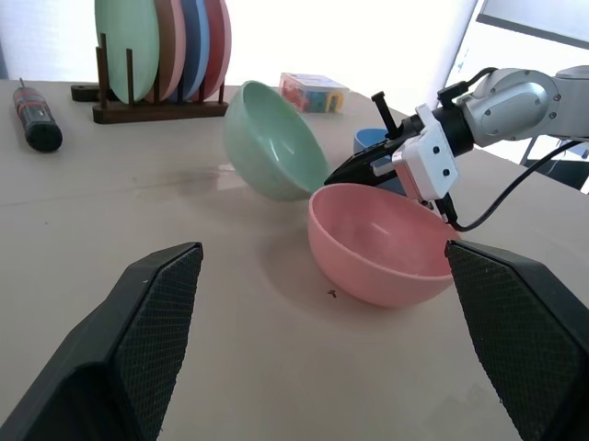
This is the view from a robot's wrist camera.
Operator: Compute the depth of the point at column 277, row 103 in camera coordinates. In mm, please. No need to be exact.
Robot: 410 millimetres.
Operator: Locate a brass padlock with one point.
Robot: Not in view.
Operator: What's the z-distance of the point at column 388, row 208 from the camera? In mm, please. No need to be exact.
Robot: 343 millimetres.
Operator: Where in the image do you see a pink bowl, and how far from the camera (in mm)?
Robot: column 386, row 241, 348 millimetres
